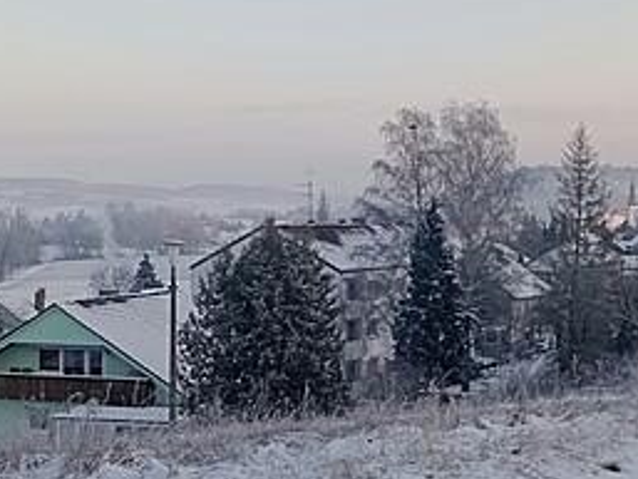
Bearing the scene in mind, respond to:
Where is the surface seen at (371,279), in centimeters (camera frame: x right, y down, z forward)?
(198, 151, 5415)

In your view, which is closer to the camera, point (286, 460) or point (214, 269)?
point (286, 460)

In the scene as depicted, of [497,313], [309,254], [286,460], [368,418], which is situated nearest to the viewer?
[286,460]

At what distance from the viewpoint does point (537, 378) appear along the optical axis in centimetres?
4326

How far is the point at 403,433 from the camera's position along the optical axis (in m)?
13.5

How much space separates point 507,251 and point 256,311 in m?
21.4

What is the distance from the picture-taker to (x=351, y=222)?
6118cm

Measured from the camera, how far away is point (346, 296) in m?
53.0

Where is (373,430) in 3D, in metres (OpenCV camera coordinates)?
(0.54, 1.88, 14.04)

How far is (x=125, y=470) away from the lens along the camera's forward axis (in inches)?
430

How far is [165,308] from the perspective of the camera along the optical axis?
46413 mm

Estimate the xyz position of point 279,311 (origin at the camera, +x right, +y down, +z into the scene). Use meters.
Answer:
(-1.01, 1.84, 36.43)

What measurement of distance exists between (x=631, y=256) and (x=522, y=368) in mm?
9510

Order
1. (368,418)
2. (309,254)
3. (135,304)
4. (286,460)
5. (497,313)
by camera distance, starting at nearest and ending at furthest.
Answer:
(286,460) → (368,418) → (309,254) → (135,304) → (497,313)

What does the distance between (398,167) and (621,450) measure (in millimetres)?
43697

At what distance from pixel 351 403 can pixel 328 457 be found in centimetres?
2392

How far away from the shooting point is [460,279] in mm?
47398

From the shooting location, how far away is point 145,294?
49.4m

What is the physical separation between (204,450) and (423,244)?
112ft

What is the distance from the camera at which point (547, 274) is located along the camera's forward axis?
4768 centimetres

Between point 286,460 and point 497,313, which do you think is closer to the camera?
point 286,460

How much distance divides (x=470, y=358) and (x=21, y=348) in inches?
577

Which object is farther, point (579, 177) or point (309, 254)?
point (579, 177)
